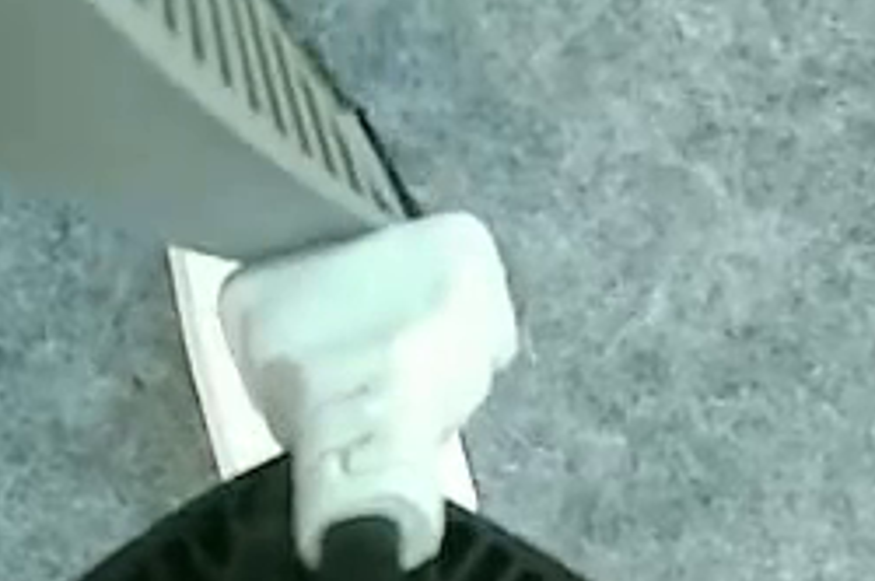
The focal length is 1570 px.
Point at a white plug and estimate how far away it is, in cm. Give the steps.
Location: (369, 334)
Endpoints: (348, 243), (435, 542)
Size in the image = √((435 - 348)² + (542 - 243)²) = 311 px
Real size ≈ 2.5 cm
Depth = focal length × real size / size in the image = 1570 × 2.5 / 311 = 12.6 cm
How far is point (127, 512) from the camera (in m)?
0.21
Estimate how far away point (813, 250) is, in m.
0.21
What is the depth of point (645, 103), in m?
0.21
